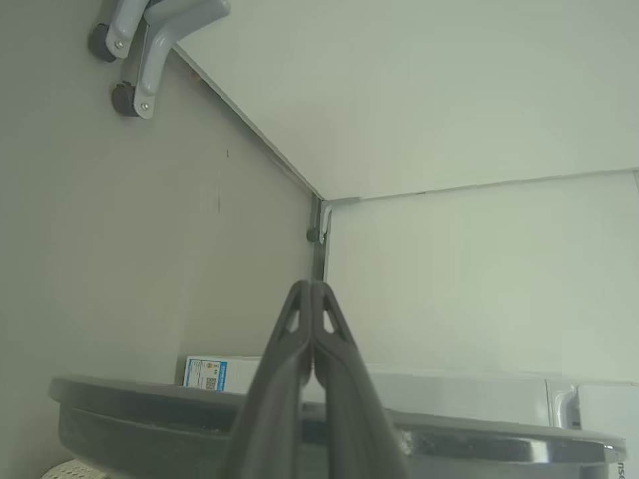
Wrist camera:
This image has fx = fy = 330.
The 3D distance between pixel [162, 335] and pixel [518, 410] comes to 643 mm.
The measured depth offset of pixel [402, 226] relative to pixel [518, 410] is 596 mm.
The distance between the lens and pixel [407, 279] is 1005 mm.
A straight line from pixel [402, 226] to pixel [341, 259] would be 225 mm long.
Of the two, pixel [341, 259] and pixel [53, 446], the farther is pixel [341, 259].
